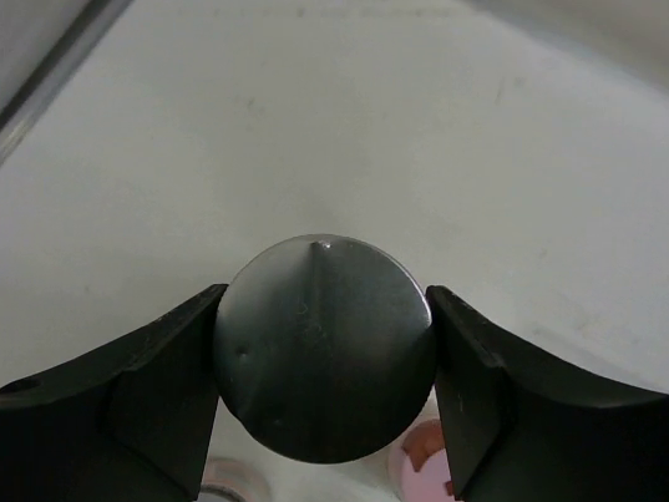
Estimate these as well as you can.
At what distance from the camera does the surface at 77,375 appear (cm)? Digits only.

8.2

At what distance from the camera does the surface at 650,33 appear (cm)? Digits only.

39.6

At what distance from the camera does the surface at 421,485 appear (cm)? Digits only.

21.9

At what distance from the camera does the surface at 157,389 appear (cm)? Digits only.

9.5

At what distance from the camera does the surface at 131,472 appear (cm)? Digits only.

8.5

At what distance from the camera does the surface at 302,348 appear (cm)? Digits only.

11.8

